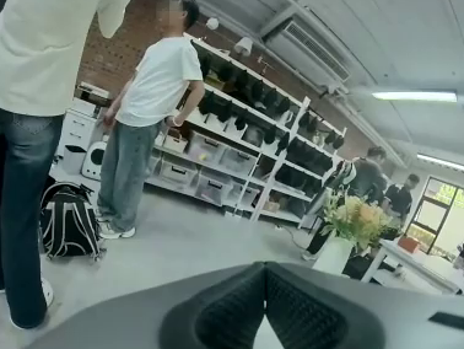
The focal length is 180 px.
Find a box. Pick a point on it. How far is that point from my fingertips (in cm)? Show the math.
Where the fingertips would meet: at (273, 256), depth ≈ 11.0 cm
Box: at (206, 150), depth ≈ 212.9 cm
Ahead = object depth - fingertip depth = 212.9 - 11.0 = 201.9 cm
Right of the fingertips ≈ -64.0 cm
Down from the fingertips ≈ -29.6 cm
Distance = √(ahead² + right² + down²) = √(201.9² + (-64.0)² + (-29.6)²) = 213.9 cm
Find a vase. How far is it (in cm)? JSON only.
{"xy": [332, 259], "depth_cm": 42.3}
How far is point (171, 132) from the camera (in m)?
1.953
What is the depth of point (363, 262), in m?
1.408
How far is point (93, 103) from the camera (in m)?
1.640
